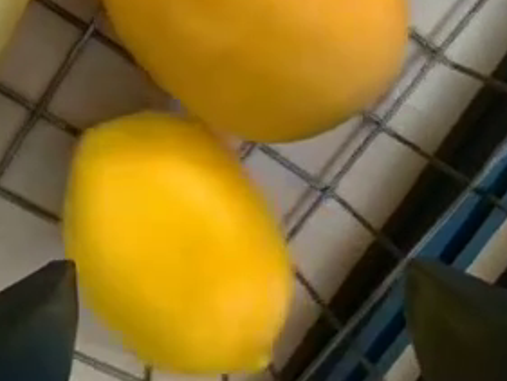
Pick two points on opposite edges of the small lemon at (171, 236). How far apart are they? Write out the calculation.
Physical size ~ 6.3 cm
Edges: (128, 117), (222, 375)
Size in the image = sqrt((222 - 128)**2 + (375 - 117)**2) = 275 px
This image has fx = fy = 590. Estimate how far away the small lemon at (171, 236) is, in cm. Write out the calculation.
Depth = focal length * physical size / size in the image = 590 * 6.3 / 275 = 13.5 cm
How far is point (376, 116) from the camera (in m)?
0.168
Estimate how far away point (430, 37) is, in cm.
16.4
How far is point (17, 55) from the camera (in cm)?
14.9
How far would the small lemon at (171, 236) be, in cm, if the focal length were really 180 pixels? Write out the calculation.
Depth = focal length * physical size / size in the image = 180 * 6.3 / 275 = 4.1 cm
